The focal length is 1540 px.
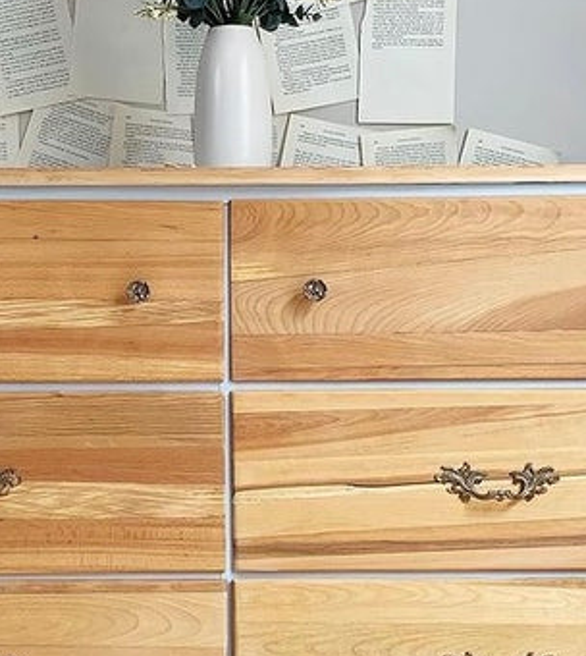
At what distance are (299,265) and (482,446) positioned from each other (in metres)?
0.28

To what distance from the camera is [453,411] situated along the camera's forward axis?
5.56 feet

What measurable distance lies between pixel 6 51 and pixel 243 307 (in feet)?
2.39

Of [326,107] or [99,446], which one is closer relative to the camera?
[99,446]

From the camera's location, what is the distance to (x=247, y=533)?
1685mm

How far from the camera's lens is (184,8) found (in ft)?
6.23

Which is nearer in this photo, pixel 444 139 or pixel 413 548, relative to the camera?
pixel 413 548

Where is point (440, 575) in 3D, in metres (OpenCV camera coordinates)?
(0.16, 0.27, 1.71)

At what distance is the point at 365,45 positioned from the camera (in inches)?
87.5

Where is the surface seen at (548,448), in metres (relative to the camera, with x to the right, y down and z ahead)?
(0.28, 0.13, 1.70)

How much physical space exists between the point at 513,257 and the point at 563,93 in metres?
0.63

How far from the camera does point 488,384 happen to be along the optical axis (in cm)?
170

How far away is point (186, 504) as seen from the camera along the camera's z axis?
5.52 feet

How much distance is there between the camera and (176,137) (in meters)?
2.21

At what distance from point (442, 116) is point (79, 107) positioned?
0.52 metres

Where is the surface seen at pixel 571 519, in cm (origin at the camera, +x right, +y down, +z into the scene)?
(31, 21, 171)

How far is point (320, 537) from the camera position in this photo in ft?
5.55

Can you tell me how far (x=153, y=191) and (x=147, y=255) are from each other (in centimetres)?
7

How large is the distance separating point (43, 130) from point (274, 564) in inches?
32.2

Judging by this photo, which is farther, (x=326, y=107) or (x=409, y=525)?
(x=326, y=107)

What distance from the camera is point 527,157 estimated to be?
223cm
